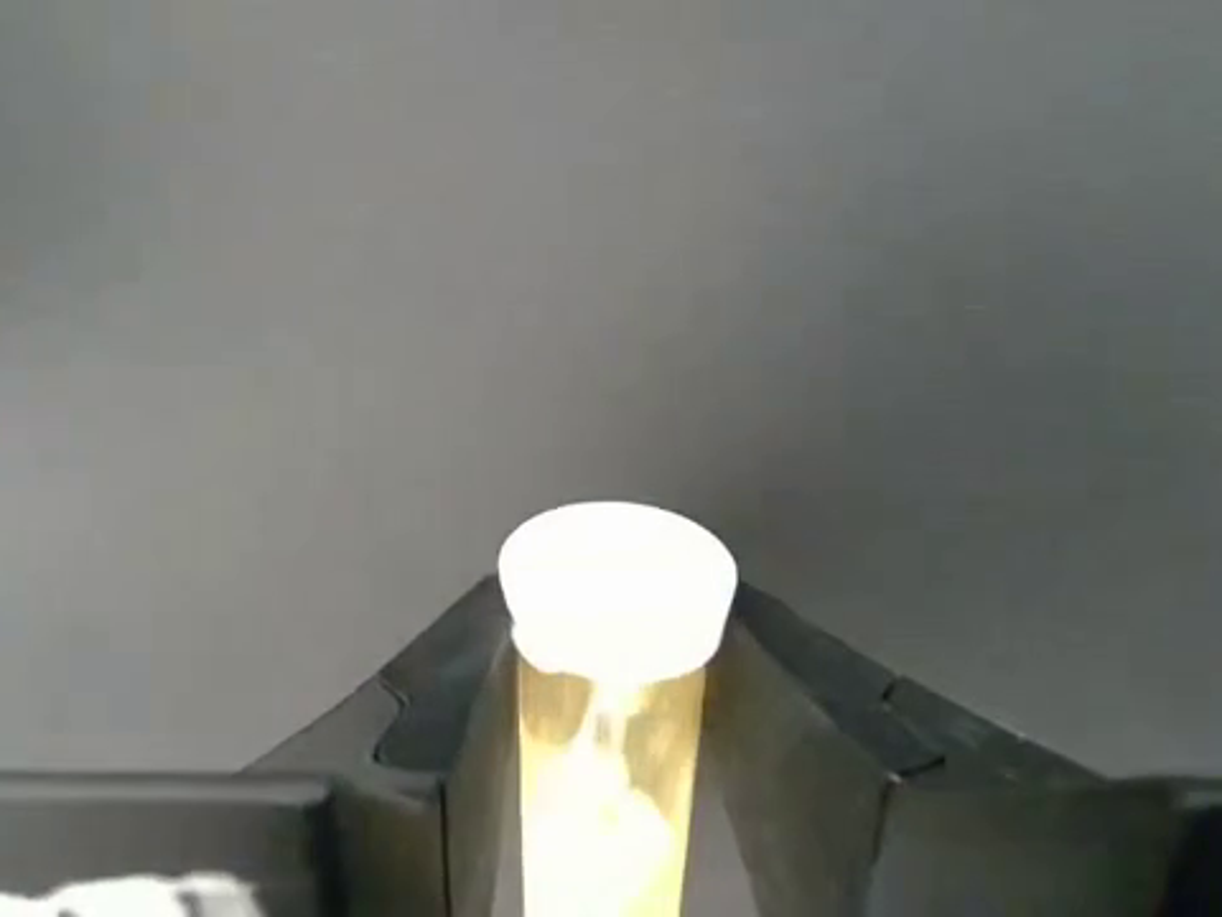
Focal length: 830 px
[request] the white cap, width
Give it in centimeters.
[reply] 2.6 cm
